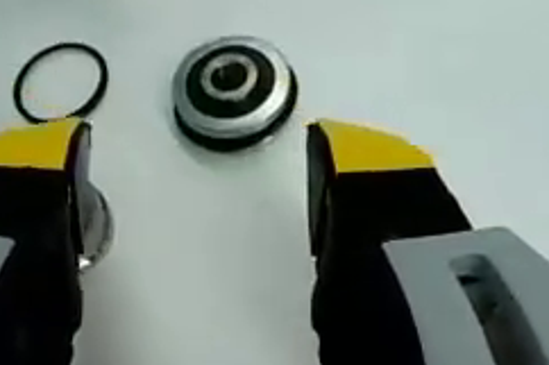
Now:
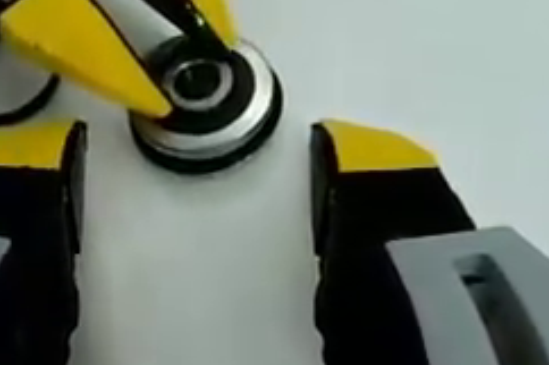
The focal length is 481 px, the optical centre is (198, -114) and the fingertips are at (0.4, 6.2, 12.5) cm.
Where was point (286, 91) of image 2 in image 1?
[301, 82]
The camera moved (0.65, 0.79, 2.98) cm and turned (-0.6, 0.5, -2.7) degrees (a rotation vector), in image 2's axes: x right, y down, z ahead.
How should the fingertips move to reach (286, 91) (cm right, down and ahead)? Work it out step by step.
Same point in image 1: (301, 82)
Lens distortion: too large to triangulate
Depth ≈ 13.8 cm
Right of the camera ≈ 2.7 cm
Down from the camera ≈ 6.4 cm
Offset = (right, down, depth) - fingertips = (2.7, 6.4, 13.8) - (0.4, 6.2, 12.5) = (2.3, 0.2, 1.3) cm
Between the fingers? maybe
